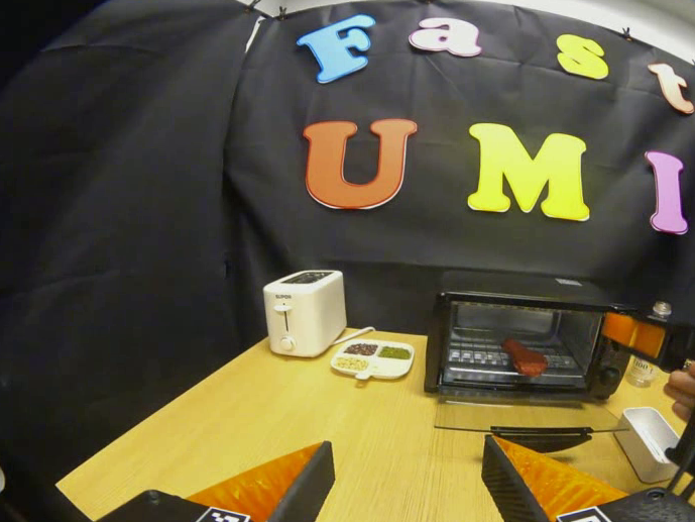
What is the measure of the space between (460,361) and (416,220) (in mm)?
437

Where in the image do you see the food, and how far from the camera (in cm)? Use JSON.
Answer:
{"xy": [525, 356], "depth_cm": 45.6}

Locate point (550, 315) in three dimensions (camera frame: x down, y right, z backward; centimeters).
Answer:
(12.3, 43.2, -58.3)

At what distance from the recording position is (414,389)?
49.2 cm

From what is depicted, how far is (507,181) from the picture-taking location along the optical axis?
740 mm

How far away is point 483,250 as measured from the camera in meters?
0.75

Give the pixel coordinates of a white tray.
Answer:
[648, 439]

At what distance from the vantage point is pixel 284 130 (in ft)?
2.75

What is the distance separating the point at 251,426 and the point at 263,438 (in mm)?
36

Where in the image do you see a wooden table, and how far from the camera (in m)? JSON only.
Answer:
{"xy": [296, 423], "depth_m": 0.405}

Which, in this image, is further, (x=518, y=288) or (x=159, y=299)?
(x=159, y=299)

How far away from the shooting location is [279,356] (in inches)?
24.84

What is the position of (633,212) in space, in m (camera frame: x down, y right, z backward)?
(-0.194, 0.755, -0.614)

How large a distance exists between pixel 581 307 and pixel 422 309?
45.8 centimetres

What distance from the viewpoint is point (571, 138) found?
67.7cm

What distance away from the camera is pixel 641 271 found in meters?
0.61

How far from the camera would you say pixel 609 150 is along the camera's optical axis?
0.65 metres

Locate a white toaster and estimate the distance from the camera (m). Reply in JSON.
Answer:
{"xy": [304, 312], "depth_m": 0.594}

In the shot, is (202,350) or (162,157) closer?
(162,157)

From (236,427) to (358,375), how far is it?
0.23 meters

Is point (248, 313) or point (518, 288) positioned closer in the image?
point (518, 288)
